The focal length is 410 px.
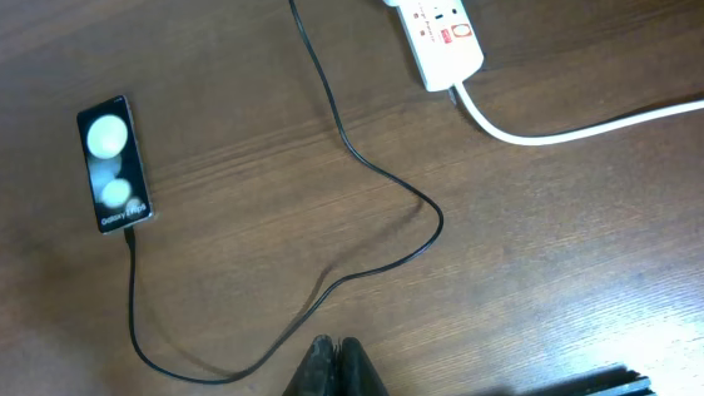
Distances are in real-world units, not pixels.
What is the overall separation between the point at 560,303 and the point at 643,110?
0.718 ft

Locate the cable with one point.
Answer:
(375, 168)

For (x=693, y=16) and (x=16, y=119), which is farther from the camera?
(x=16, y=119)

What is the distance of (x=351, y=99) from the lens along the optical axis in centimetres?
46.9

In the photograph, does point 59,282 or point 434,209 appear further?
point 59,282

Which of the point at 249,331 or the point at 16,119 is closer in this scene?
the point at 249,331

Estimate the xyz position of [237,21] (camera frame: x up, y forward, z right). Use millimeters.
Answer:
(221, 510, -144)

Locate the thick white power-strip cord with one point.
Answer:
(578,132)

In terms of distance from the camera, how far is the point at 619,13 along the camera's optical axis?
451mm

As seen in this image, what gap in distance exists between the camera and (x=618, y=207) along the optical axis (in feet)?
1.36

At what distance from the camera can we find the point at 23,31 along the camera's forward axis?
0.55 m

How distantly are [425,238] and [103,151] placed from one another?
40.2 centimetres

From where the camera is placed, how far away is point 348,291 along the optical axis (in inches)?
16.88

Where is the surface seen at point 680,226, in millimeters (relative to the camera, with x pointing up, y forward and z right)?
(-28, 407, 324)

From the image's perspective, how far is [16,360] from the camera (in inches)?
18.15

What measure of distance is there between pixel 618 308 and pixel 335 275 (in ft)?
0.92

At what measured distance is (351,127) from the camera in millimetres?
463

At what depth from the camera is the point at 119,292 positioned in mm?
460

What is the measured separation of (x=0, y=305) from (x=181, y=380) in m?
0.26
